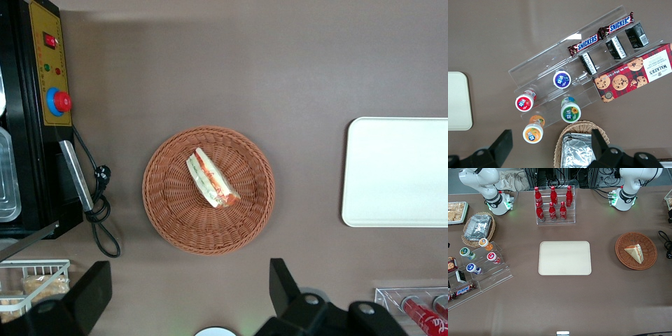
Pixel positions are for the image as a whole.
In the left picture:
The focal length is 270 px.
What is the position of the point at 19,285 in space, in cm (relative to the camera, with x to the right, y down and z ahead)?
(-53.4, 29.4, 70.1)

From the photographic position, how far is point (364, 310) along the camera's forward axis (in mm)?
96

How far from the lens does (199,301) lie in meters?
0.705

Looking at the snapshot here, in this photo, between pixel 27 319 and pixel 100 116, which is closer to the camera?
pixel 27 319

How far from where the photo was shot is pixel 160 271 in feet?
2.272

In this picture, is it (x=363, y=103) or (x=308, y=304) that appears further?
(x=363, y=103)

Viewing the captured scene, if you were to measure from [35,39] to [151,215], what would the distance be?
40.7 centimetres

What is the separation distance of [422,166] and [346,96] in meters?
0.251

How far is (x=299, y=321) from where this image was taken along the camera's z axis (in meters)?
0.090

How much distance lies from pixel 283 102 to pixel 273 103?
0.075ft

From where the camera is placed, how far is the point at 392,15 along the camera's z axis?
0.596 meters

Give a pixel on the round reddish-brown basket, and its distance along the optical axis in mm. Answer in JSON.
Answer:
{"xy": [167, 216], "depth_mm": 642}

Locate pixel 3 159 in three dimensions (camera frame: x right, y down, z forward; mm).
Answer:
(-445, -24, 541)

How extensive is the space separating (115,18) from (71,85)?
0.181 metres

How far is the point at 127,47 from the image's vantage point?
0.608 metres

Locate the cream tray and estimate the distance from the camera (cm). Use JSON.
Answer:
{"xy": [399, 172], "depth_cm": 64.6}

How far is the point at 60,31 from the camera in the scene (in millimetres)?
587

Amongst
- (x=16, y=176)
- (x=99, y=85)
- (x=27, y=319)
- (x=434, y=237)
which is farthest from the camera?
(x=434, y=237)

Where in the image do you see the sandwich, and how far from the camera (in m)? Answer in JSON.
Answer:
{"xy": [212, 179], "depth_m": 0.548}

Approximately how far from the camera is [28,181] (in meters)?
0.518
